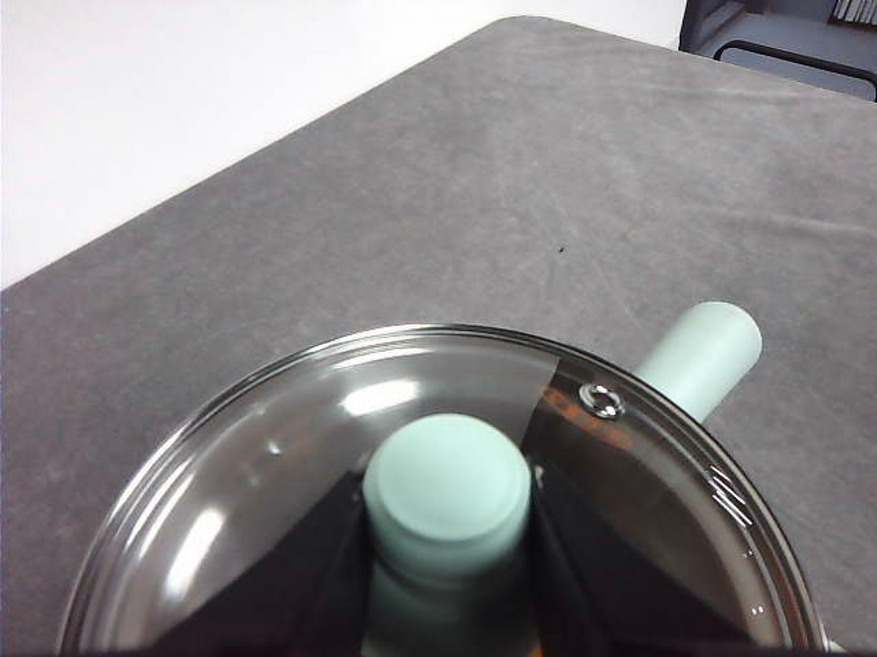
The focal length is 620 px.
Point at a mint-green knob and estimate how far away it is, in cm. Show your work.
Position in the image: (446, 489)
Edge pixels: (441, 585), (450, 415)
Apparent size = sqrt((450 - 441)^2 + (585 - 415)^2) = 170 px
Real size: about 3.1 cm
Depth = focal length * real size / apparent size = 620 * 3.1 / 170 = 11.3 cm
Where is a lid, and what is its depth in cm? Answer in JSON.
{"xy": [248, 466], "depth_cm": 17.3}
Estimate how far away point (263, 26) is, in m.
0.508
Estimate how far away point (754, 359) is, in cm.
24.0
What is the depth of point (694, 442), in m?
0.173
